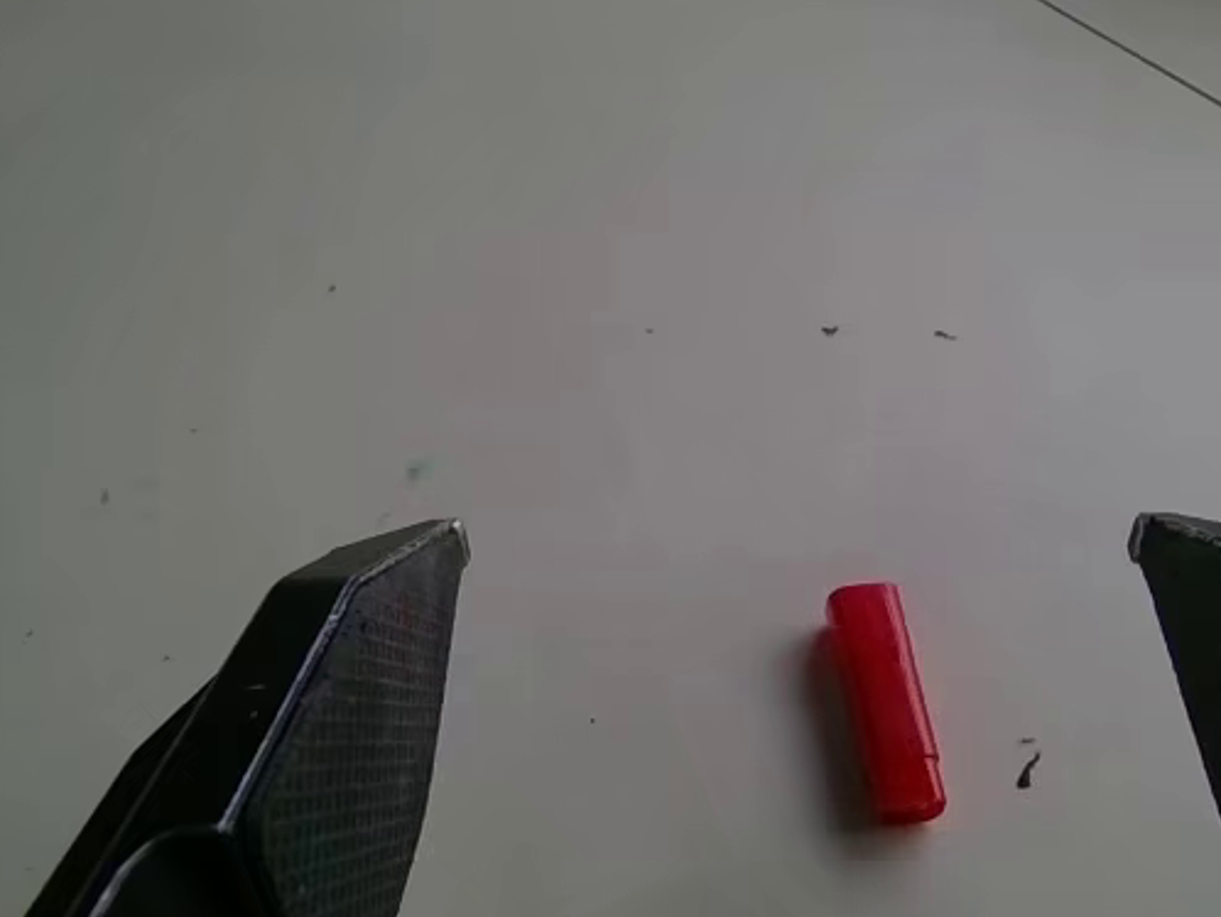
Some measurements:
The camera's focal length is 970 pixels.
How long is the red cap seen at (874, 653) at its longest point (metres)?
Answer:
~0.03 m
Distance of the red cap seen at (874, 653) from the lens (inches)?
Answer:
~5 in
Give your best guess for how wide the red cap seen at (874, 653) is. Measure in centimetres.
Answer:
~1 cm
